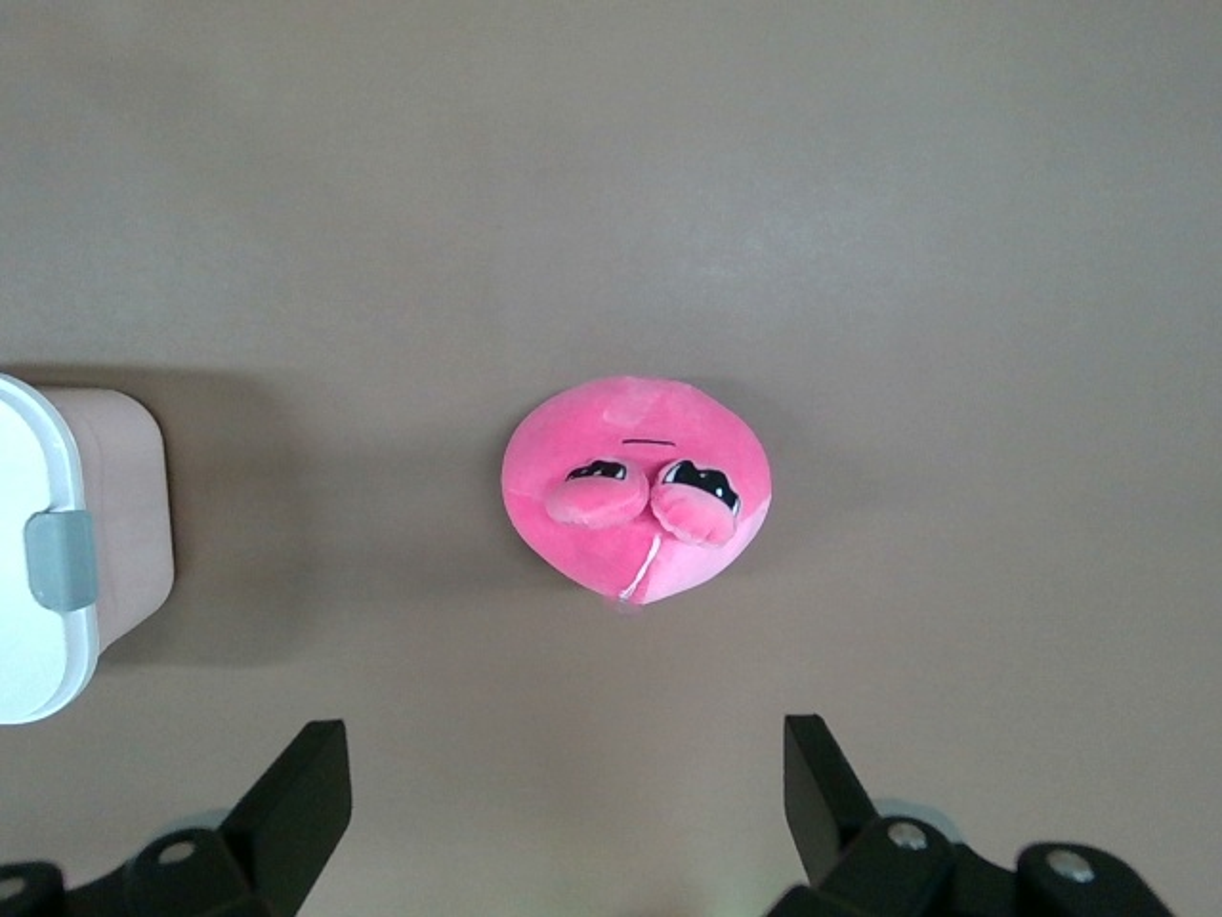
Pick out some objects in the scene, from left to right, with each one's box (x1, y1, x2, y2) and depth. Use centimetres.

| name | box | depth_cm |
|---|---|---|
| white plastic container | [0, 374, 174, 724] | 48.3 |
| pink plush toy | [502, 376, 771, 606] | 42.6 |

